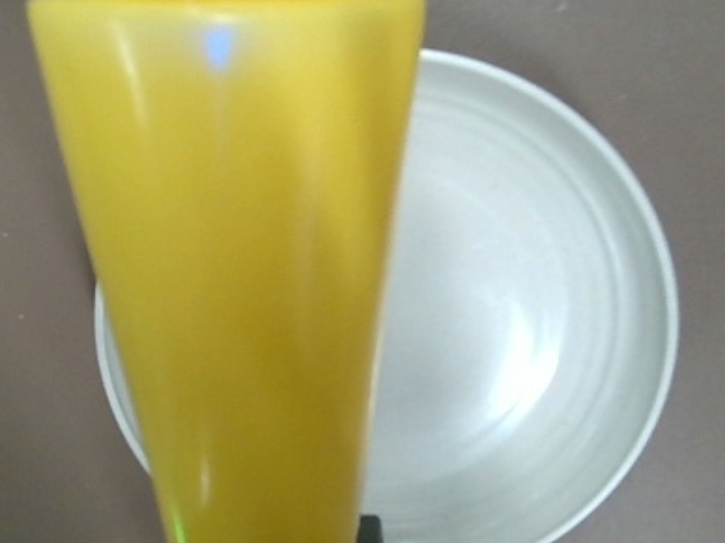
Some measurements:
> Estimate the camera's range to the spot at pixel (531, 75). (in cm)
The depth is 24.7cm.
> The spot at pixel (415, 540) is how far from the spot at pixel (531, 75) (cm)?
approx 18.0cm
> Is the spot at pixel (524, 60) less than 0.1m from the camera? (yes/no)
no
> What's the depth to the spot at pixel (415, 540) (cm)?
It's roughly 28.3cm from the lens.
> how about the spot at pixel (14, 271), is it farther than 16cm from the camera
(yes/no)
yes
